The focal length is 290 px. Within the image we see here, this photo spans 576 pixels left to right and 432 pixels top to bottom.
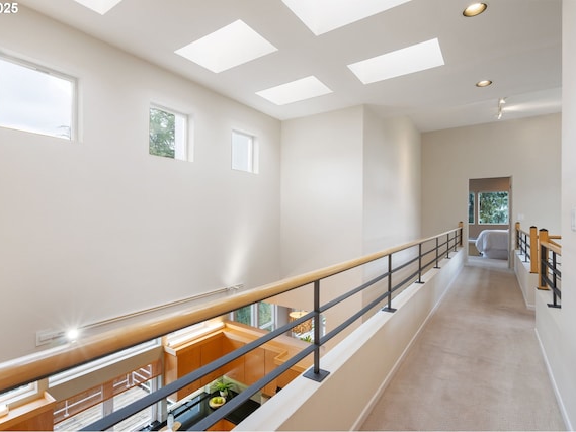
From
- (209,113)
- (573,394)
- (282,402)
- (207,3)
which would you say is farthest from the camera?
(209,113)

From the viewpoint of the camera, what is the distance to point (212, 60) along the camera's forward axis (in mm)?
3635

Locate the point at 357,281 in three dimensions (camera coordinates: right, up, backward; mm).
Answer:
(1160, -1087, -4692)

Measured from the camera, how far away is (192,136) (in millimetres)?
4062

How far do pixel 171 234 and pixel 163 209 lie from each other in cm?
34

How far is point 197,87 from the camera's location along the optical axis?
161 inches

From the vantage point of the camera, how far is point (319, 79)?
3.85 m

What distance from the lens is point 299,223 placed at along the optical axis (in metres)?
5.38

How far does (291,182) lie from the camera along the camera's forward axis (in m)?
5.49

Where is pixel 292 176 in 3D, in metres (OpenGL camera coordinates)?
(0.08, 0.76, -5.48)

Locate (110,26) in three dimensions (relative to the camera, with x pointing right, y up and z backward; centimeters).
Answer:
(-177, 189, -291)

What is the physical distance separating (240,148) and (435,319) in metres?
3.90

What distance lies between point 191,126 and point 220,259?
2.00 m

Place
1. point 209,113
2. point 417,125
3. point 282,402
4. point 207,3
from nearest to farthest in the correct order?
point 282,402, point 207,3, point 209,113, point 417,125

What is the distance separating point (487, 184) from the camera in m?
8.93

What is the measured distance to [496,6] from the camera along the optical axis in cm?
239

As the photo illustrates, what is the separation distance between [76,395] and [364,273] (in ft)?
13.2

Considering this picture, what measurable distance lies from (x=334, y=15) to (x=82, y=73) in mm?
2602

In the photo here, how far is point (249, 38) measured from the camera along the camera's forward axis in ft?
10.8

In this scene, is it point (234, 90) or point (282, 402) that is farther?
point (234, 90)

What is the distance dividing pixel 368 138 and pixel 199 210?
3.02m

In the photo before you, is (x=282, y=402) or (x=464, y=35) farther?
(x=464, y=35)

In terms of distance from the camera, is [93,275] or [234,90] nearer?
[93,275]
